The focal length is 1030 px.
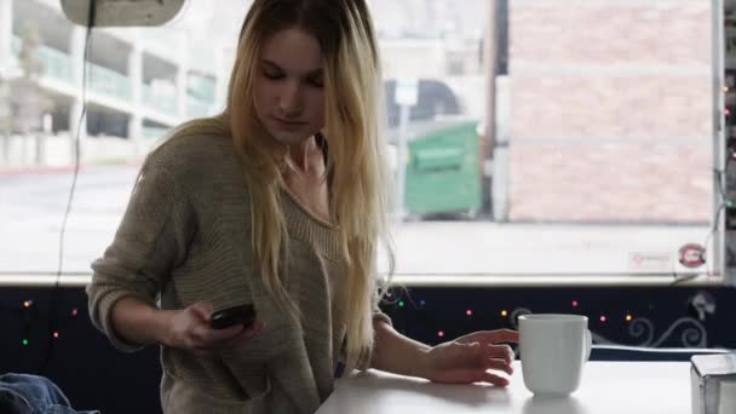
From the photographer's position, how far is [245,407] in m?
1.53

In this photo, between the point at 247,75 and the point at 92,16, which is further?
the point at 92,16

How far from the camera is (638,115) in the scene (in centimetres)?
338

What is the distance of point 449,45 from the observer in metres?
3.39

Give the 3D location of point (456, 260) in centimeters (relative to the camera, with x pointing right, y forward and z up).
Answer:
(29, 338, -18)

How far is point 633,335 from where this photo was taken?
3.28 meters

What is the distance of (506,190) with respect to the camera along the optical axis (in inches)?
134

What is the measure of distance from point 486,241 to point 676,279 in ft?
2.02

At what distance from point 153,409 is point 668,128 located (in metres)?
1.90

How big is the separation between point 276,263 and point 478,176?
1.95m

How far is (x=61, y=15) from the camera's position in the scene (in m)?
3.40

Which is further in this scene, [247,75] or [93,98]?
[93,98]

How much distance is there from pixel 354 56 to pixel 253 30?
6.3 inches

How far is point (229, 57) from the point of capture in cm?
342

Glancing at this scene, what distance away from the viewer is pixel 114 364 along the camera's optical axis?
3.32 metres

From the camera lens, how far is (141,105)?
346 cm

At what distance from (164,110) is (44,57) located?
16.7 inches

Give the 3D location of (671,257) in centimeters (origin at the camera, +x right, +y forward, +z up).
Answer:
(98, 335, -16)

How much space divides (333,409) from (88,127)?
232 centimetres

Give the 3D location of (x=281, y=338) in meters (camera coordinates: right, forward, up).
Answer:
(-0.13, 1.54, -0.20)

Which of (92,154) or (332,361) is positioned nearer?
(332,361)
